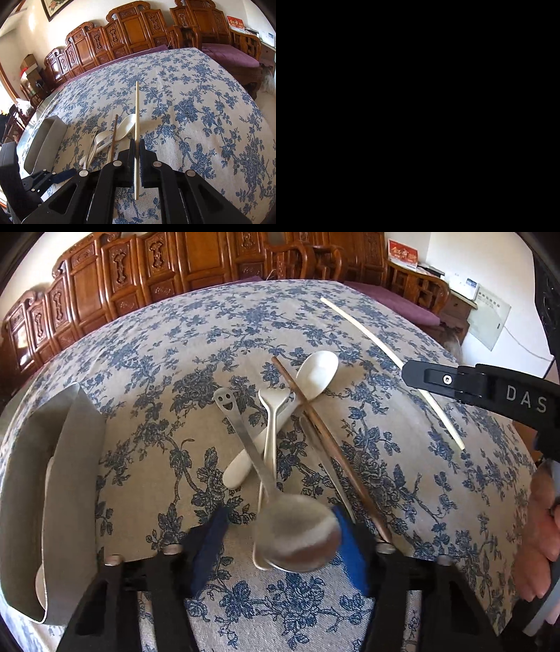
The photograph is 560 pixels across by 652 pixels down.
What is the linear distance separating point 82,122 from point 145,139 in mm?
201

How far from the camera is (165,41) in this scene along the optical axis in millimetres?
964

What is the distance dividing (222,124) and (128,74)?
0.363 m

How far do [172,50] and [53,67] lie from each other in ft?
6.194

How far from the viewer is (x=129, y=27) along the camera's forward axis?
93.7cm

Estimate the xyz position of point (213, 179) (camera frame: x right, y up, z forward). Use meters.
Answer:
(0.106, -0.093, 0.101)

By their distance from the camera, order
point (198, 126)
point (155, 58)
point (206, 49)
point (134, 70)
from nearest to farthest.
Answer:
point (198, 126), point (134, 70), point (155, 58), point (206, 49)

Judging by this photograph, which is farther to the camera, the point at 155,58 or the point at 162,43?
the point at 162,43

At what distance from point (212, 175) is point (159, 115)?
15.1cm

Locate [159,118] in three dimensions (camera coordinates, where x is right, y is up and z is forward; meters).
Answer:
(0.041, -0.013, 0.211)

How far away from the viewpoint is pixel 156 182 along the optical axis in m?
0.063

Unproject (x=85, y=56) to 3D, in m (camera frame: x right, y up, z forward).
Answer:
(-0.691, 0.748, 1.190)

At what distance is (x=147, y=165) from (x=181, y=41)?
2.279 feet

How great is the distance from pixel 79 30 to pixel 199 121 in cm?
160.8

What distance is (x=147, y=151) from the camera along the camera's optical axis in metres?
0.099

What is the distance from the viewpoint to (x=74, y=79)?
124.0cm

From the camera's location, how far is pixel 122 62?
56.5 cm

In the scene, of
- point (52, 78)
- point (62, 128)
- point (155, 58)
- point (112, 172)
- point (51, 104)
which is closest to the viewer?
point (112, 172)

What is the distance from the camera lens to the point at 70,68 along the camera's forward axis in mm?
1311

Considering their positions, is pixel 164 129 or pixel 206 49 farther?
pixel 206 49

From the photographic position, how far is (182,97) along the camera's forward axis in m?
0.231

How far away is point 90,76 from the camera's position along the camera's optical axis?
0.596m

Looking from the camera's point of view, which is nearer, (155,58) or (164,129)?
(164,129)
